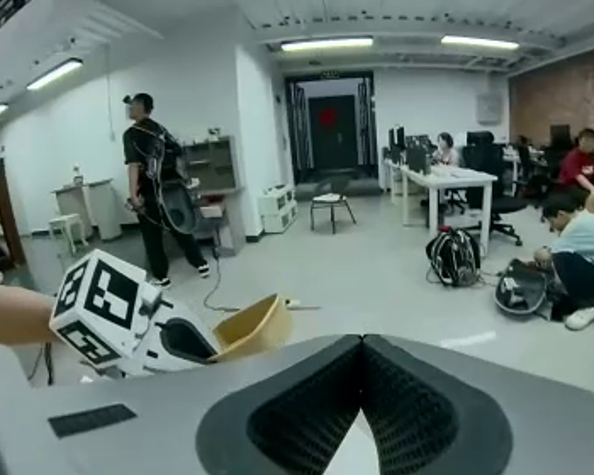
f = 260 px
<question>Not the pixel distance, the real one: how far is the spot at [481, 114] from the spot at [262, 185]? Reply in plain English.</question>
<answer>Estimated: 4.5 m.</answer>
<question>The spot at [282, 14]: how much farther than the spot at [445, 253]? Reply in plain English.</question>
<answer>My estimate is 1.1 m.</answer>
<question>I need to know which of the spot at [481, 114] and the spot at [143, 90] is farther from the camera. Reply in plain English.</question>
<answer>I think the spot at [481, 114].</answer>
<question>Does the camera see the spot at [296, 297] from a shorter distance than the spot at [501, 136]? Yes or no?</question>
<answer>Yes</answer>
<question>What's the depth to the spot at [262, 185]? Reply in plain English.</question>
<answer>3.7 m.</answer>
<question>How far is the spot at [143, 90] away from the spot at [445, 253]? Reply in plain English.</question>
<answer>I get 4.1 m.</answer>
